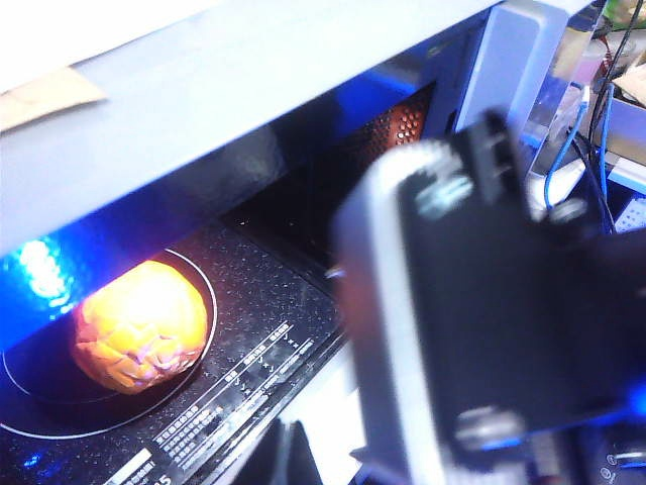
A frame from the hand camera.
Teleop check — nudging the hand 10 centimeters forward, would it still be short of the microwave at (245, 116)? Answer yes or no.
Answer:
no
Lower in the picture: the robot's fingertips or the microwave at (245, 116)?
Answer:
the robot's fingertips
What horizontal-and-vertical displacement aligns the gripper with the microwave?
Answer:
left 1.5 centimeters; up 4.9 centimeters
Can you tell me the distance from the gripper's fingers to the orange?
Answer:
17.8 centimeters
